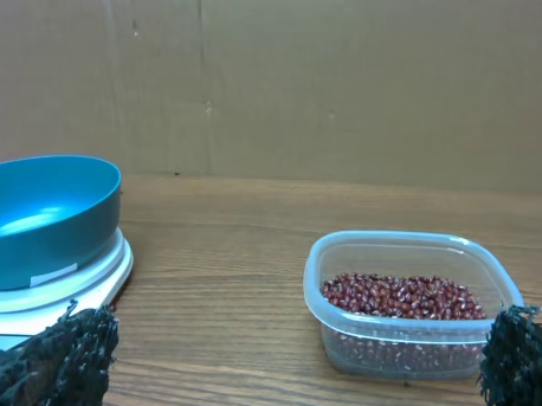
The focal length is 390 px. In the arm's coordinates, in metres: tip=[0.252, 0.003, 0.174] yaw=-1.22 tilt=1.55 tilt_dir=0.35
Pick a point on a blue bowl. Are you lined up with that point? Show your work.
Blue bowl: pixel (26, 211)
Where the gripper would land if it went straight down: below the picture
Error right in the picture ≈ -0.293 m
Error up in the picture ≈ 0.282 m
Picture right, in the arm's axes = (cos(yaw), sin(yaw)) = (cos(-1.22), sin(-1.22)) = (0.344, -0.939)
Picture up, in the arm's axes = (-sin(yaw), cos(yaw)) = (0.939, 0.344)
Move = error right * picture right + error up * picture up = -0.293 * (0.344, -0.939) + 0.282 * (0.939, 0.344) = (0.164, 0.372) m
New position = tip + move = (0.252, 0.003) + (0.164, 0.372) = (0.416, 0.375) m
Length of the move = sqrt(0.164^2 + 0.372^2) = 0.407 m
Lined up (within 0.02 m)? 0.407 >= 0.02, so no
